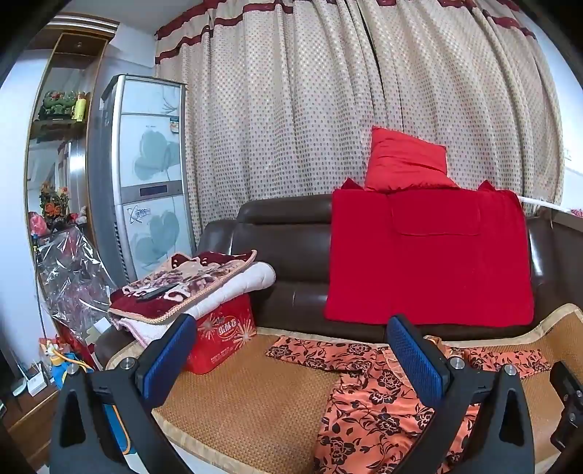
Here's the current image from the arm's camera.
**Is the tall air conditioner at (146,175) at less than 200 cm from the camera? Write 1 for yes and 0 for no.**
1

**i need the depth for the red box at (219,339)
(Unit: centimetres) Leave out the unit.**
61.0

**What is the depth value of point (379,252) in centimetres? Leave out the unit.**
75.8

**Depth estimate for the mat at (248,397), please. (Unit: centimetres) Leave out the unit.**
46.2

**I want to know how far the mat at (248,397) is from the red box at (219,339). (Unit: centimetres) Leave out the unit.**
20.9

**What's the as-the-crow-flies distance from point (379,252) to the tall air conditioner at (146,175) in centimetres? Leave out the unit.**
120.8

